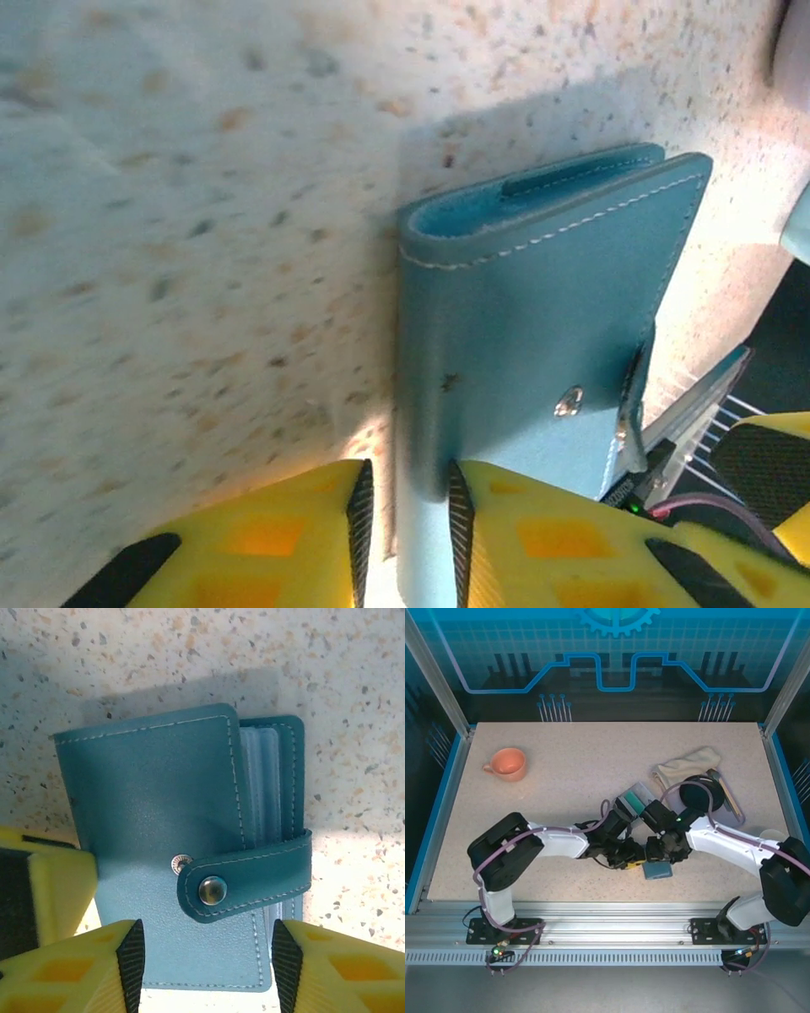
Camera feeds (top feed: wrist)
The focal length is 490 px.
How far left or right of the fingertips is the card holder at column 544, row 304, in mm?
Right: 23mm
